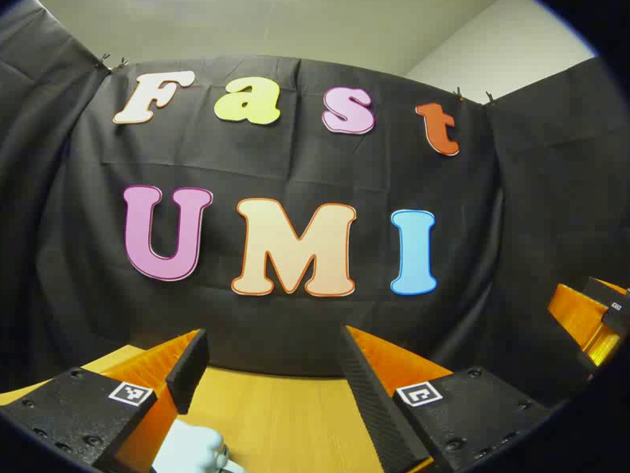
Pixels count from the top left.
Q1. the point at (x=464, y=115) vs the black cloth wall at (x=284, y=163), which is further away
A1. The more distant is the point at (x=464, y=115).

Q2. the point at (x=373, y=40) vs the point at (x=208, y=255), which is further away
A2. The more distant is the point at (x=373, y=40).

Q3. For this image, determine the depth of the point at (x=381, y=255).
A3. Its depth is about 72.5 cm.

Q4. Find the distance between the point at (x=330, y=89) and the camera.
A4. Approximately 76.9 cm.

Q5. dist the point at (x=381, y=255) to the black cloth wall at (x=284, y=163)?
A5. approx 41.2 cm

Q6. Judging from the image, how far is the point at (x=464, y=115) from the point at (x=116, y=127)?
A6. They're about 144.1 cm apart.

Q7. In this picture, how far from the camera is the point at (x=346, y=233)?
A7. Somewhere near 70.0 cm.

Q8. The point at (x=116, y=127) — depth?
A8. The depth is 60.4 cm.

